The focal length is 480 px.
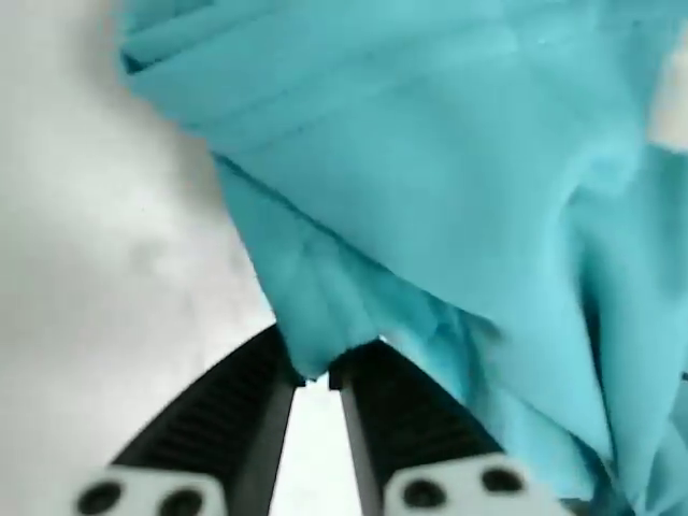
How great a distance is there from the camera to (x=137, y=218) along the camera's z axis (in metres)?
0.138

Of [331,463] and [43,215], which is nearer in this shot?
[43,215]

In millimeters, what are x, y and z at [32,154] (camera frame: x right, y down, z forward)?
(-81, -27, 128)

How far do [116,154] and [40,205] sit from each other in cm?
2.9

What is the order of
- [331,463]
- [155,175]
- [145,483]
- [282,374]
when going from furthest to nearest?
[331,463] → [155,175] → [282,374] → [145,483]

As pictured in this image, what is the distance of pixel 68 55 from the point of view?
0.379 feet

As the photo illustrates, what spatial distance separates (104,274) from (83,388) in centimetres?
5.0

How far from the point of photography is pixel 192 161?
129 mm

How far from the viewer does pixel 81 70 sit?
117 mm

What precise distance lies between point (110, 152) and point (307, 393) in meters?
0.101

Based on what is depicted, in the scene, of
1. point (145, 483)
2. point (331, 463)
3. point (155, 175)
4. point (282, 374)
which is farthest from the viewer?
point (331, 463)

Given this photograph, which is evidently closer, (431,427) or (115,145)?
(431,427)

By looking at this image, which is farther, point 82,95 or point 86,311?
point 86,311

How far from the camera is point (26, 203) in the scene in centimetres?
13.5

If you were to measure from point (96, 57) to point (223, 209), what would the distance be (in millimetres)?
47

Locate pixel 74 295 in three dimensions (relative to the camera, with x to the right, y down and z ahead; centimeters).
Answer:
(-8.3, 1.1, 15.0)

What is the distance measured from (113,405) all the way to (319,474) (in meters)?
0.082

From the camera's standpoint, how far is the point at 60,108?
122 mm

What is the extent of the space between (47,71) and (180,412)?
0.289 feet

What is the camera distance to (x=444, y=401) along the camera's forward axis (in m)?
0.096

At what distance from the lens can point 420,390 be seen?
0.329ft

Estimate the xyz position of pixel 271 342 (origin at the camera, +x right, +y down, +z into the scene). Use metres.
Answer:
(-0.017, 0.020, 0.117)

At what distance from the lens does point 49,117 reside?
0.404 feet
